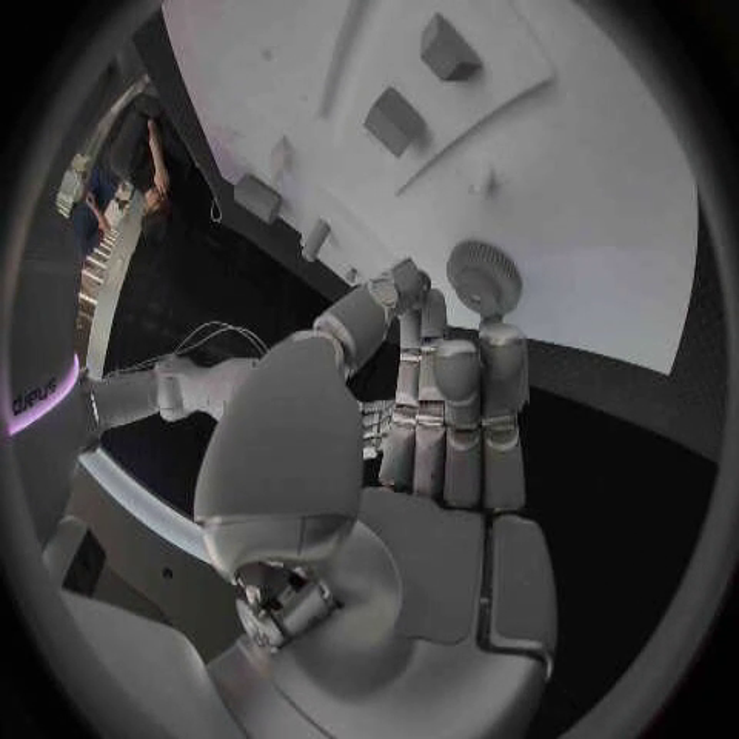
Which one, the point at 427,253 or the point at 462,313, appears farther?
the point at 462,313

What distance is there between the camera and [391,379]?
3.660 feet

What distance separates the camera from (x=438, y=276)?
18.4cm

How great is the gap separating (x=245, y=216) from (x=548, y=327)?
527 millimetres

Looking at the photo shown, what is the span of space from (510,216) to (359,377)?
45.29 inches

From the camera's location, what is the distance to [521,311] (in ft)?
0.480

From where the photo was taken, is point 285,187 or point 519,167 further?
point 285,187

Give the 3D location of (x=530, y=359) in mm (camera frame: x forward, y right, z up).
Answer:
(200, 182, 9)

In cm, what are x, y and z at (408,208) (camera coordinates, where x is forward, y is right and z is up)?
(13.0, 2.6, 9.0)

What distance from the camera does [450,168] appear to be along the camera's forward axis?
8.6 centimetres

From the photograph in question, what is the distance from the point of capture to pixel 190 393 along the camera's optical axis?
324 millimetres

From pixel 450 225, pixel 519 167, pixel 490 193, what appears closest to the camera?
pixel 519 167

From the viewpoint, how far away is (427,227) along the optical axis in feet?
0.448

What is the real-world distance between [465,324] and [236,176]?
332 mm

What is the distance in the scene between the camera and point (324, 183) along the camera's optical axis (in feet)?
0.499

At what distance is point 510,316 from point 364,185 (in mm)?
152

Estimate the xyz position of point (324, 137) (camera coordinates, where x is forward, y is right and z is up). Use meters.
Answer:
(0.106, -0.032, 0.124)

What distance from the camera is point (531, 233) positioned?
8.6 centimetres

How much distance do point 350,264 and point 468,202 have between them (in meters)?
0.182

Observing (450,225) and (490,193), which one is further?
(450,225)

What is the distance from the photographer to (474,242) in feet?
0.391

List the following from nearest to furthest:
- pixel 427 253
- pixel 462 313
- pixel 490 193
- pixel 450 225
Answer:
pixel 490 193, pixel 450 225, pixel 427 253, pixel 462 313

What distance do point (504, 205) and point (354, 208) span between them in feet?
0.402
